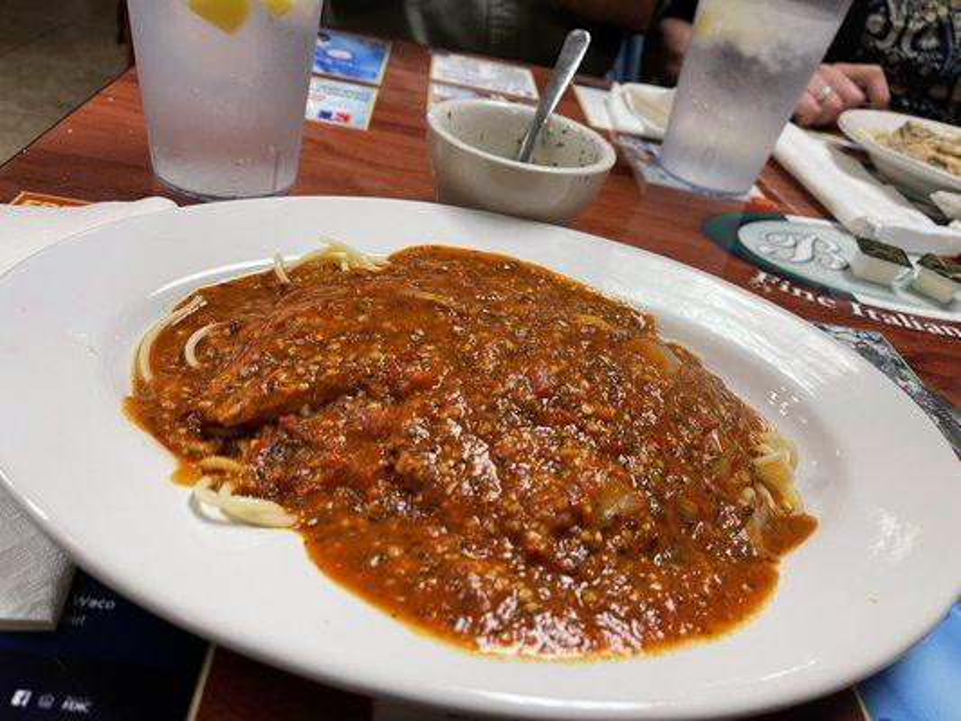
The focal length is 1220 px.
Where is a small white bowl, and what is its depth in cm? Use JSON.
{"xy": [505, 179], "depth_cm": 64.6}
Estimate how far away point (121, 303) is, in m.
0.529
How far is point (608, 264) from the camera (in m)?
0.643
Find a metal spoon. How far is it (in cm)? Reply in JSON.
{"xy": [556, 87], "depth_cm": 70.8}
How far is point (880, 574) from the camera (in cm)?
46.8
